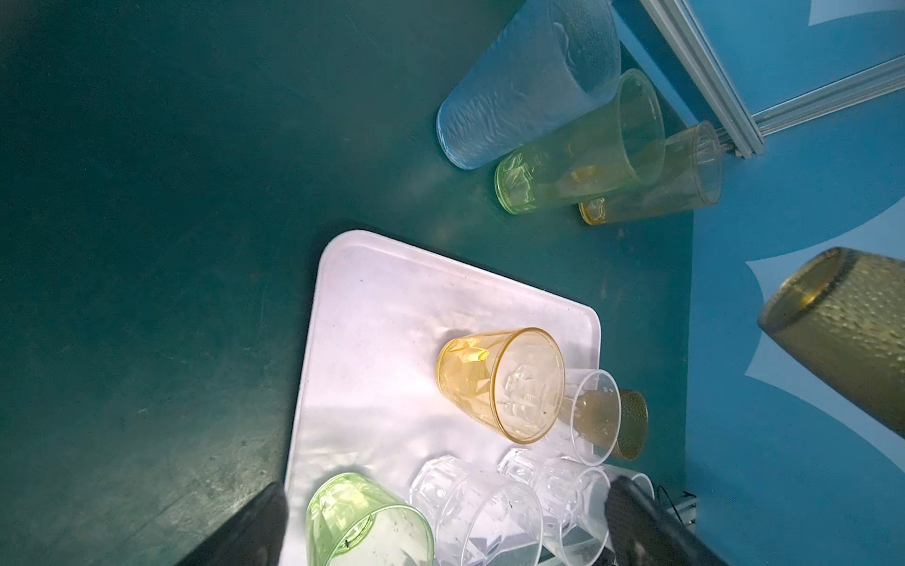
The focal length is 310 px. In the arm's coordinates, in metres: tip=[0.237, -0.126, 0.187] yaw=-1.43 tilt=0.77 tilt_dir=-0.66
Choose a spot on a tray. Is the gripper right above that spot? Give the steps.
Tray: pixel (397, 297)
Spot straight below the gripper: (308, 395)
Error right in the image ≈ 0.070 m
Error up in the image ≈ 0.070 m
Image right, in the arm's axes = (cos(yaw), sin(yaw)) = (cos(-1.43), sin(-1.43)) = (0.140, -0.990)
Image up, in the arm's axes = (-sin(yaw), cos(yaw)) = (0.990, 0.140)
Move = error right × image right + error up × image up = 0.070 × (0.140, -0.990) + 0.070 × (0.990, 0.140) = (0.079, -0.059) m
New position = tip + move = (0.237, -0.126) + (0.079, -0.059) = (0.316, -0.185) m
Length of the move = √(0.079² + (-0.059)²) = 0.099 m
Lined up (within 0.02 m)? 0.099 ≥ 0.02, so no
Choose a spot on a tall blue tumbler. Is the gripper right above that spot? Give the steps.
Tall blue tumbler: pixel (545, 75)
Spot straight below the gripper: (308, 395)
Error right in the image ≈ 0.112 m
Error up in the image ≈ 0.198 m
Image right, in the arm's axes = (cos(yaw), sin(yaw)) = (cos(-1.43), sin(-1.43)) = (0.140, -0.990)
Image up, in the arm's axes = (-sin(yaw), cos(yaw)) = (0.990, 0.140)
Move = error right × image right + error up × image up = 0.112 × (0.140, -0.990) + 0.198 × (0.990, 0.140) = (0.212, -0.083) m
New position = tip + move = (0.237, -0.126) + (0.212, -0.083) = (0.449, -0.209) m
Length of the move = √(0.212² + (-0.083)²) = 0.228 m
Lined up (within 0.02 m)? 0.228 ≥ 0.02, so no
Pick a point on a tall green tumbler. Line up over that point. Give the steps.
Tall green tumbler: pixel (601, 156)
Spot straight below the gripper: (308, 395)
Error right in the image ≈ 0.187 m
Error up in the image ≈ 0.172 m
Image right, in the arm's axes = (cos(yaw), sin(yaw)) = (cos(-1.43), sin(-1.43)) = (0.140, -0.990)
Image up, in the arm's axes = (-sin(yaw), cos(yaw)) = (0.990, 0.140)
Move = error right × image right + error up × image up = 0.187 × (0.140, -0.990) + 0.172 × (0.990, 0.140) = (0.196, -0.161) m
New position = tip + move = (0.237, -0.126) + (0.196, -0.161) = (0.433, -0.287) m
Length of the move = √(0.196² + (-0.161)²) = 0.254 m
Lined up to begin with (within 0.02 m)? 0.254 ≥ 0.02, so no
